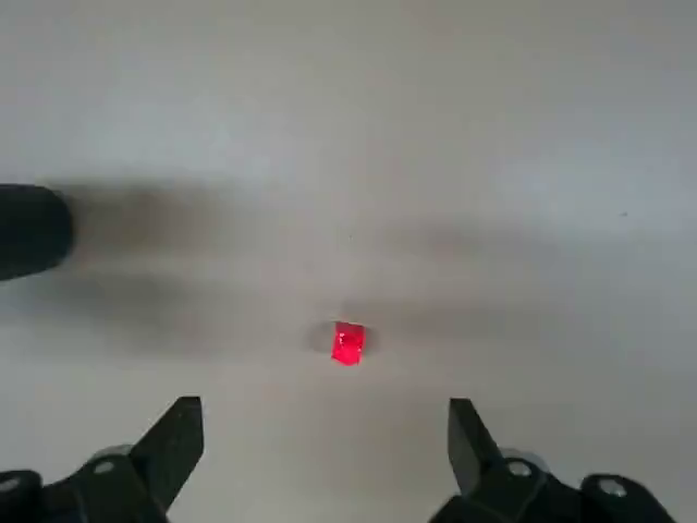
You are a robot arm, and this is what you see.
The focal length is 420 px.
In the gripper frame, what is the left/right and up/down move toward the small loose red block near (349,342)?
0.1 inches to the right, then 2.3 inches down
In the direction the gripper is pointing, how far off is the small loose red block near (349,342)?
Around 10.3 inches
